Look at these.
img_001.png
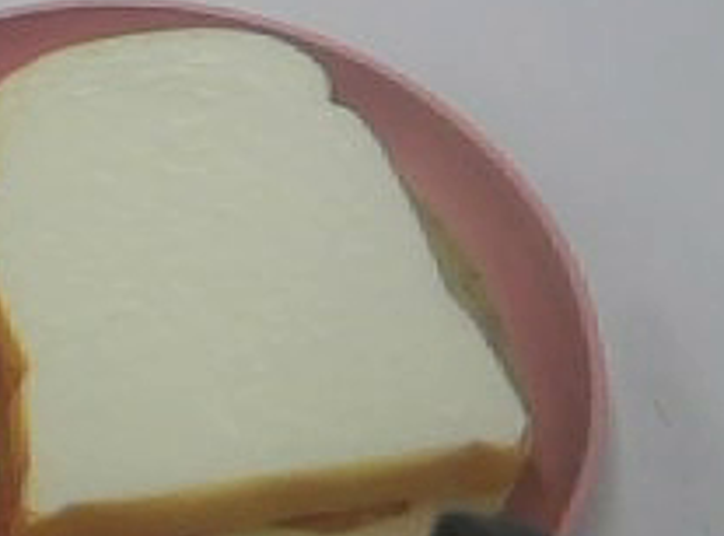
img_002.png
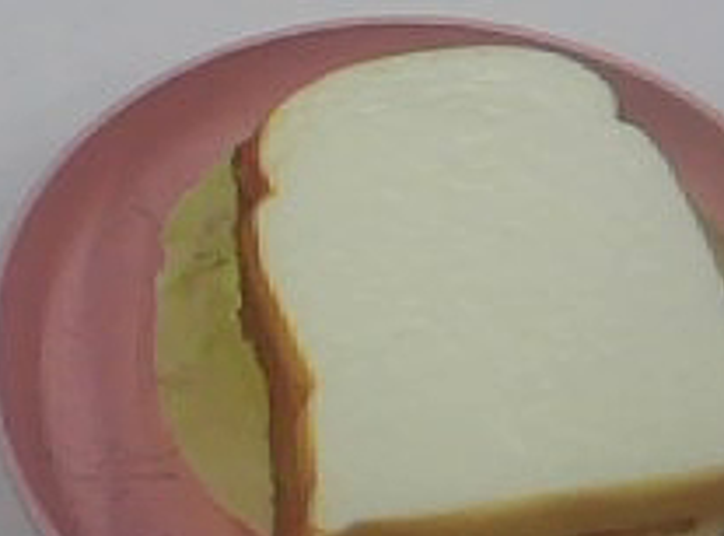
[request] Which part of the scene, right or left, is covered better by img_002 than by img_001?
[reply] left
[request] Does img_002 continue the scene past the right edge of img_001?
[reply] no
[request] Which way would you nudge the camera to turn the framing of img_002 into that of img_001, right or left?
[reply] right
